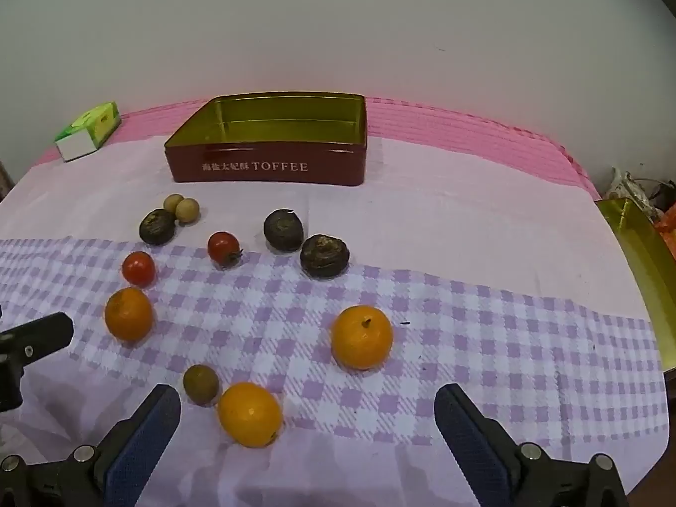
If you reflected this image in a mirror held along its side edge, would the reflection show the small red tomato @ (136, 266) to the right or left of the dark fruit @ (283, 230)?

right

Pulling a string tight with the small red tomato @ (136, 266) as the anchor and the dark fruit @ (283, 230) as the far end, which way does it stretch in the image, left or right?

right

